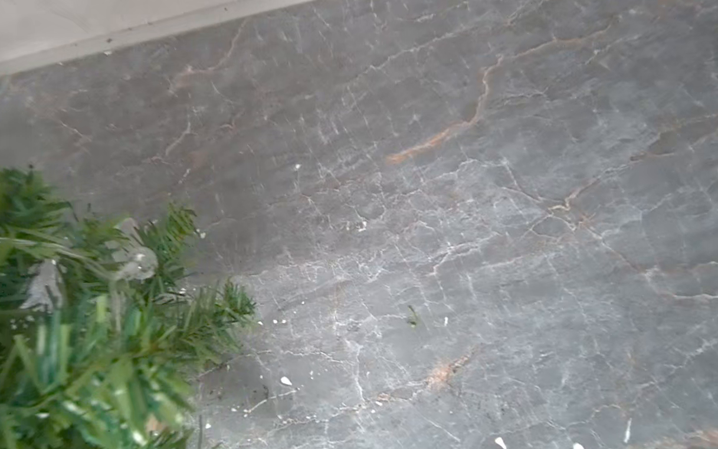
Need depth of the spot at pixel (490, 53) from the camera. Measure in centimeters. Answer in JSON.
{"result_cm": 37.8}
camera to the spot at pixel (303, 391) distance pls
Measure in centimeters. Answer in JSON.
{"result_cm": 31.2}
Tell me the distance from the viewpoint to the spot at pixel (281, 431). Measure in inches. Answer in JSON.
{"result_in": 12.0}
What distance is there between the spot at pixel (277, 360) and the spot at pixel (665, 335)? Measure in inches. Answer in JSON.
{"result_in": 10.8}
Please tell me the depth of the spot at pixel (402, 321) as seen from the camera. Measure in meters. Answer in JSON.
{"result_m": 0.323}
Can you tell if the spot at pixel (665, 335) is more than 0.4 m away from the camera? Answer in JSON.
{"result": false}
